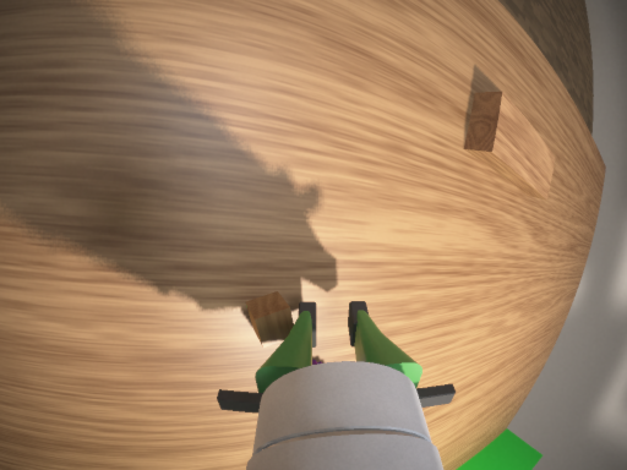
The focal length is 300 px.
[request] What depth does the camera see the block near (270,318) at?
[reply] About 14.8 cm.
[request] What depth does the camera see point (414,289) at?
[reply] About 22.3 cm.
[request] What depth does the camera see point (315,354) at?
[reply] About 19.6 cm.
